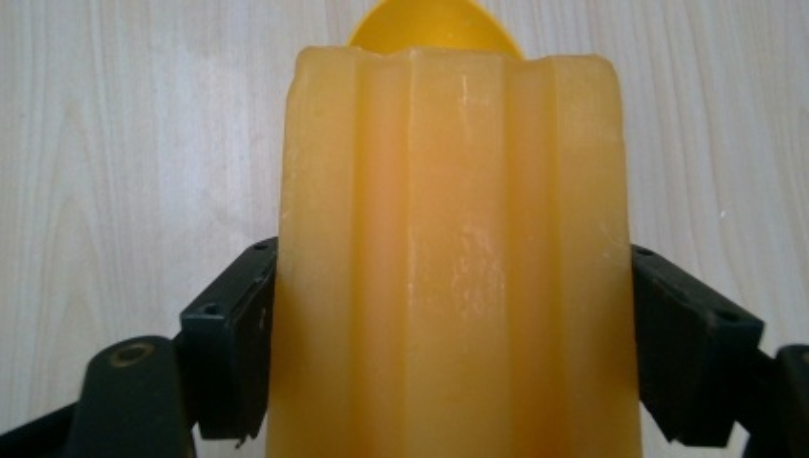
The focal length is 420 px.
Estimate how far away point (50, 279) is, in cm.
17.9
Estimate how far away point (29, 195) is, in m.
0.18
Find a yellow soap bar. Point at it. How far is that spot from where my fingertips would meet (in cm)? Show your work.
Where the fingertips would meet: at (436, 252), depth ~ 11.2 cm
Yellow soap bar: at (453, 329), depth ~ 7.3 cm
Ahead = object depth - fingertip depth = 7.3 - 11.2 = -3.9 cm
Right of the fingertips ~ 0.0 cm
Down from the fingertips ~ 1.1 cm
Straight-line distance = sqrt(ahead**2 + right**2 + down**2) = sqrt((-3.9)**2 + 0.0**2 + 1.1**2) = 4.1 cm
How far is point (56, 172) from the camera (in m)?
0.18
